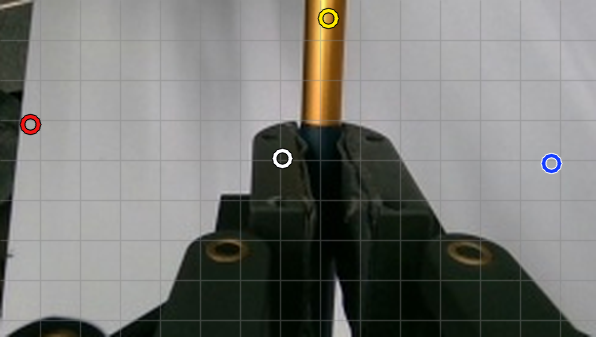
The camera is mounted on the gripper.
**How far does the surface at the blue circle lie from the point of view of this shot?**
Approx. 21.6 cm.

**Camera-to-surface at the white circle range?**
Approx. 9.1 cm.

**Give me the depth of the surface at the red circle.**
Approx. 25.5 cm.

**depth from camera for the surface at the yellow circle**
Approx. 8.9 cm.

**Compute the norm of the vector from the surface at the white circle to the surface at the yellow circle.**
Approx. 2.5 cm.

